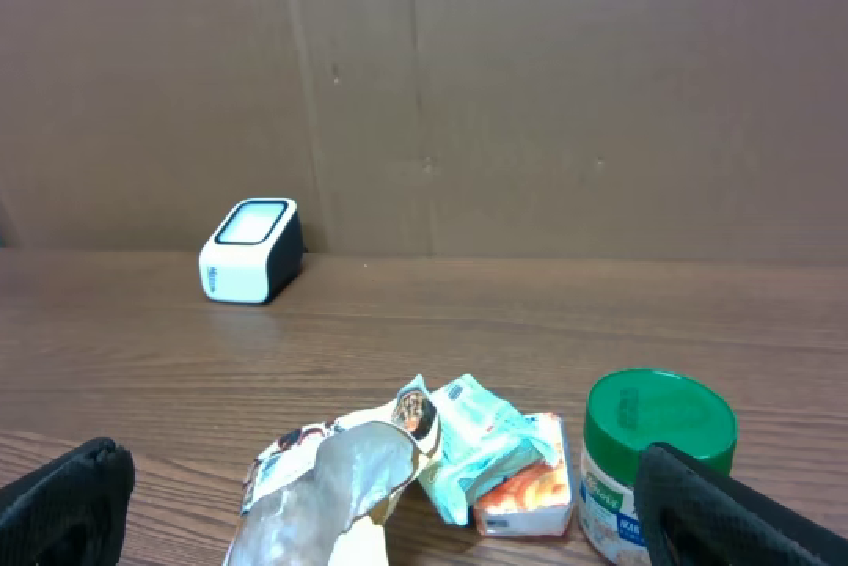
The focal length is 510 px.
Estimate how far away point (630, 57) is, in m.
0.51
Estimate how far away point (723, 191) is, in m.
0.53
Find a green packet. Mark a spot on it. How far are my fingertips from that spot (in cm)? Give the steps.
Where the fingertips would meet: pixel (391, 468), depth ≈ 9.5 cm
Green packet: pixel (493, 442), depth ≈ 27.7 cm
Ahead = object depth − fingertip depth = 27.7 − 9.5 = 18.2 cm
Right of the fingertips ≈ 5.5 cm
Down from the fingertips ≈ 5.3 cm
Total distance = √(ahead² + right² + down²) = √(18.2² + 5.5² + 5.3²) = 19.7 cm
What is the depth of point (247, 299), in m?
0.58
